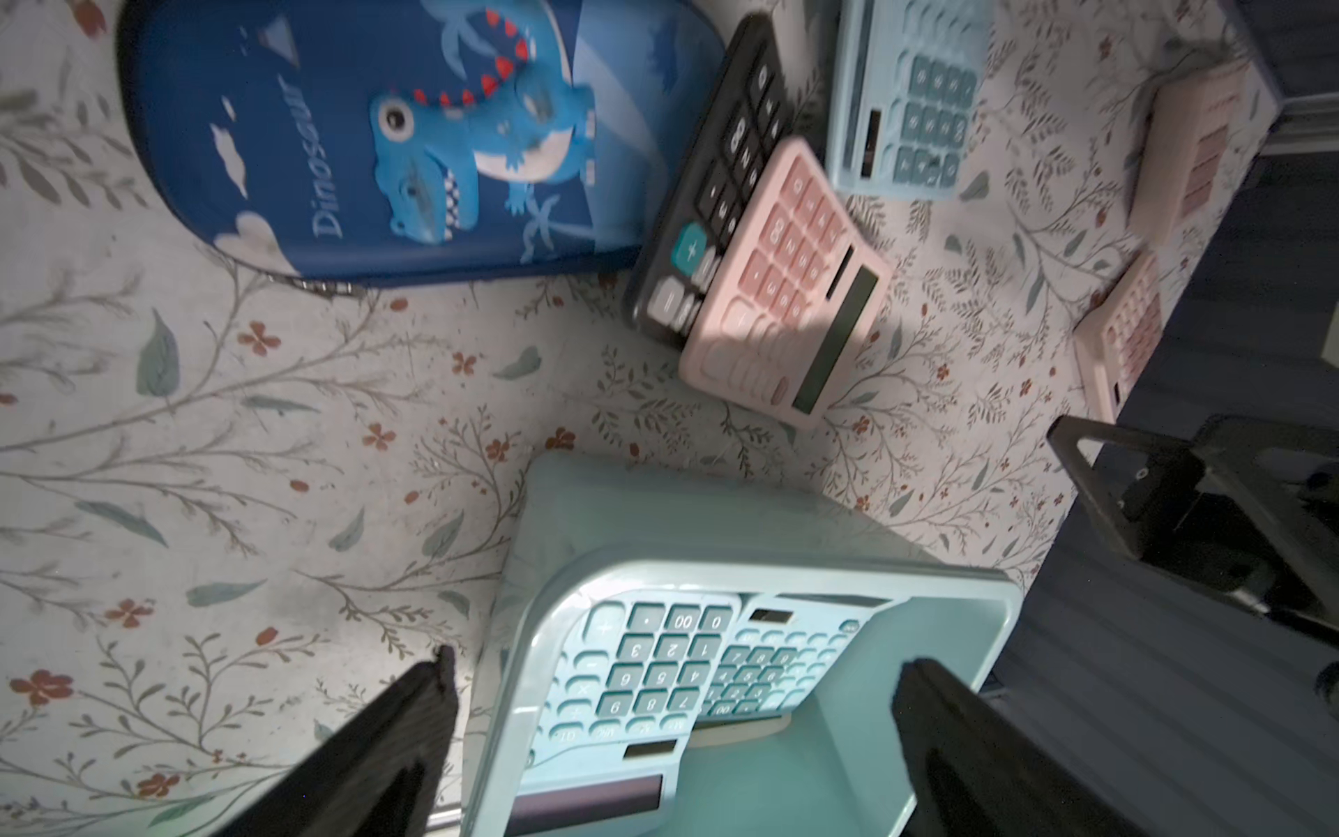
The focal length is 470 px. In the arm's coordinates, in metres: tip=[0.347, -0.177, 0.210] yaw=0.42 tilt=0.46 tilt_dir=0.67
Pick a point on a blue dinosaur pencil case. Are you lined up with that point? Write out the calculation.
Blue dinosaur pencil case: at (405, 146)
Spot straight below the gripper: (517, 397)
Gap right in the image ≈ -0.033 m
Gap up in the image ≈ 0.109 m
Image right, in the arm's axes = (cos(yaw), sin(yaw)) = (cos(0.42), sin(0.42)) = (0.913, 0.408)
Image up, in the arm's axes = (-sin(yaw), cos(yaw)) = (-0.408, 0.913)
Move = gap right × image right + gap up × image up = -0.033 × (0.913, 0.408) + 0.109 × (-0.408, 0.913) = (-0.075, 0.086) m
Goal = tip + move = (0.347, -0.177) + (-0.075, 0.086) = (0.272, -0.091) m
Length of the move = √((-0.075)² + 0.086²) = 0.114 m
Lined up (within 0.02 m)? 0.114 ≥ 0.02, so no
